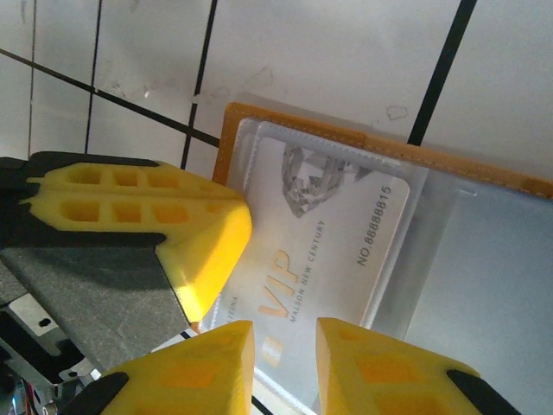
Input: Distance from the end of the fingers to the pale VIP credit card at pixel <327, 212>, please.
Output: 4.0 centimetres
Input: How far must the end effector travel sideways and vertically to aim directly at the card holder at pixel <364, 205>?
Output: right 2.4 centimetres, up 2.9 centimetres
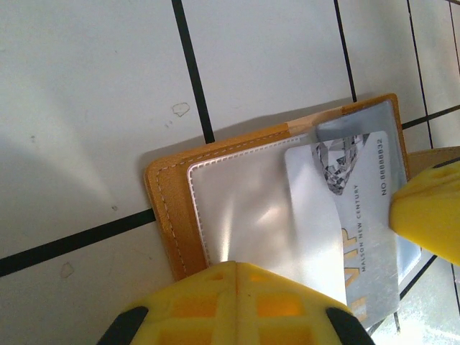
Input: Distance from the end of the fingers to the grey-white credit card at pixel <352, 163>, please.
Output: 6.6 centimetres
